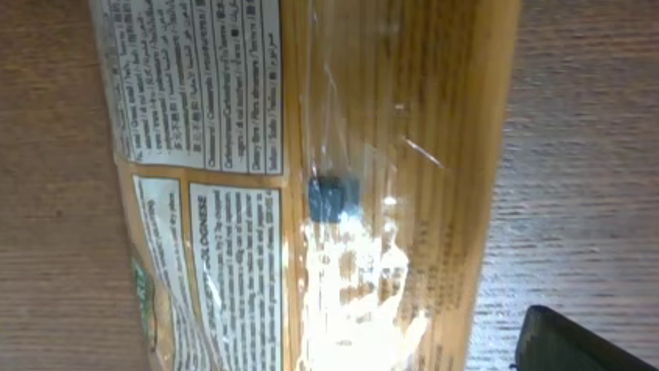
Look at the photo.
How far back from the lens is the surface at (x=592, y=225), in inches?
5.6 in
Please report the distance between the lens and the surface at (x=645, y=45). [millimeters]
120 mm
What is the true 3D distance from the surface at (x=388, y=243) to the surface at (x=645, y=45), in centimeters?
7.4 cm
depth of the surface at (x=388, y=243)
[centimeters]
10.4 cm
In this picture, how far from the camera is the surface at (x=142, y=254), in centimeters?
11.7 cm
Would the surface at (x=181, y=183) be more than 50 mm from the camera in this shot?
yes
